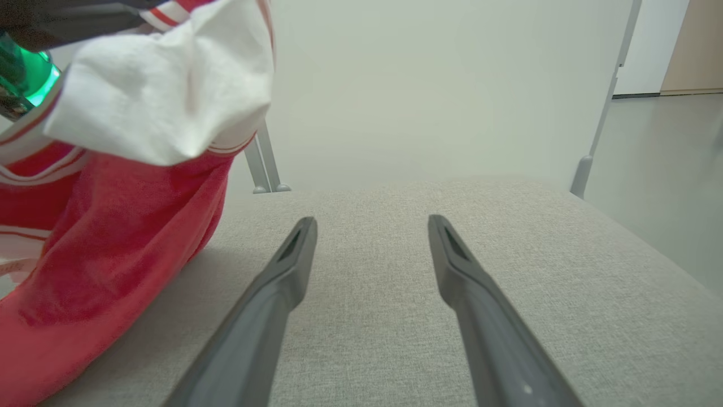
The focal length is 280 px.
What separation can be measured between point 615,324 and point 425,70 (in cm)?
65.4

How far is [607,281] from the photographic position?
0.842ft

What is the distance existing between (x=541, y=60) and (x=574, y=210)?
0.544m

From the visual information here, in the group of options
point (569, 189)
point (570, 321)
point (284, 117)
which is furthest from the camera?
point (569, 189)

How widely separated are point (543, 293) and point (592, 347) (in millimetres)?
54

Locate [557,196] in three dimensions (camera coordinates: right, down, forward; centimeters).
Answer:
(29.5, -0.9, 40.5)

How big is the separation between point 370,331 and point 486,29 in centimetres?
75.2

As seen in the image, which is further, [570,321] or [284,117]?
[284,117]

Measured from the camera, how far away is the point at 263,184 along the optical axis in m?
0.825

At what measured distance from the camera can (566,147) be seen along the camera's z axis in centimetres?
82.8

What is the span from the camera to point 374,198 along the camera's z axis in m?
0.423

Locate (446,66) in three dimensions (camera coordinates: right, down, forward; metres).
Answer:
(0.223, -0.347, 0.701)

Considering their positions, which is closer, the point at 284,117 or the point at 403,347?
the point at 403,347

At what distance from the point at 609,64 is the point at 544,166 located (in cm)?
31.4

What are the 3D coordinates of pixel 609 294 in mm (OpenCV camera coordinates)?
(228, 83, 243)

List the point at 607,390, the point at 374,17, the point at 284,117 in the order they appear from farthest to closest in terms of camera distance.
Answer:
the point at 284,117 > the point at 374,17 > the point at 607,390

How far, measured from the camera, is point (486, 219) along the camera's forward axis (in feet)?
1.167

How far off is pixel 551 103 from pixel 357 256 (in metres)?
0.786

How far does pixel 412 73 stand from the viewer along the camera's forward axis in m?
0.703

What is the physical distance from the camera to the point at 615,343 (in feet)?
0.671

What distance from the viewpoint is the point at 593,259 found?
0.284 m

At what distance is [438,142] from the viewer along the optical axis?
79.5 centimetres

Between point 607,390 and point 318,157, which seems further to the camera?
point 318,157
